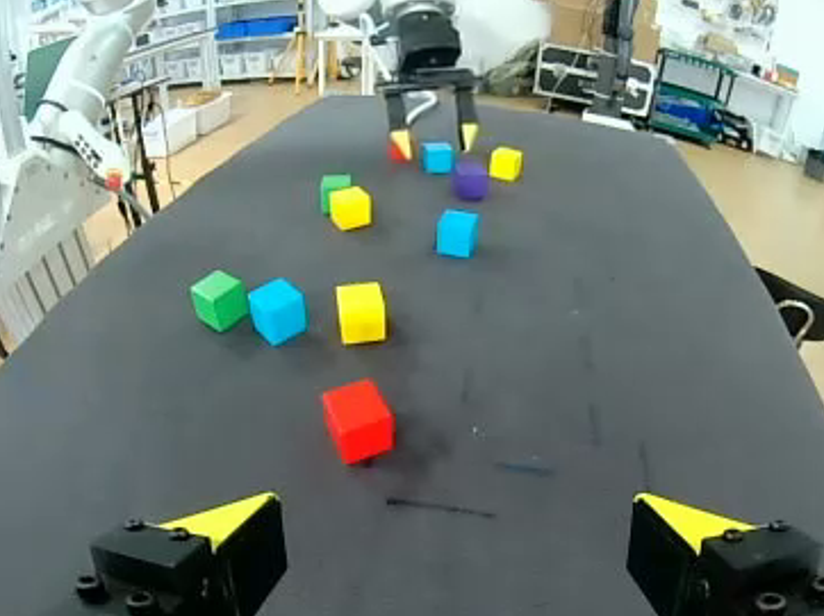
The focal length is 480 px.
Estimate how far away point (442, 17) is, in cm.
50.6
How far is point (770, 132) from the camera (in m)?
3.794
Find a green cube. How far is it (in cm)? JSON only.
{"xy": [219, 298], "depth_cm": 30.9}
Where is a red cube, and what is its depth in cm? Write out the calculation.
Location: (356, 412)
Edge pixels: (348, 384), (371, 456)
Apparent span = sqrt((371 - 348)**2 + (456 - 384)**2) = 76 px
Physical span ~ 4.1 cm
Depth = focal length * physical span / apparent span = 480 * 4.1 / 76 = 25.9 cm
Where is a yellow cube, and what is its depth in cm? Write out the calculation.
Location: (360, 303)
Edge pixels: (359, 285), (365, 342)
Apparent span = sqrt((365 - 359)**2 + (342 - 285)**2) = 57 px
Physical span ~ 3.9 cm
Depth = focal length * physical span / apparent span = 480 * 3.9 / 57 = 32.8 cm
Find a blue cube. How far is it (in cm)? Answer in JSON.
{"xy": [281, 314], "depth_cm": 30.9}
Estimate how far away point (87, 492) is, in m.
0.206
